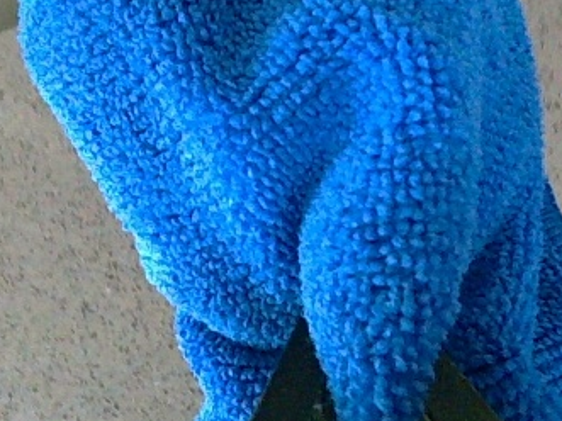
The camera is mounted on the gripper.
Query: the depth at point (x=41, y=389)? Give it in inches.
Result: 13.3 in from the camera.
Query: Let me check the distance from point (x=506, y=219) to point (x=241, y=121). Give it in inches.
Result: Best guess: 1.8 in.
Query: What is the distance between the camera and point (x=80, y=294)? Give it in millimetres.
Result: That's 344 mm.
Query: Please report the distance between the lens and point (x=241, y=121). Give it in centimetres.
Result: Roughly 8.6 cm.
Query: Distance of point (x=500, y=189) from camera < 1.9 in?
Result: no
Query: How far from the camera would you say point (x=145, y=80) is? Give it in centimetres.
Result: Approximately 9.2 cm.
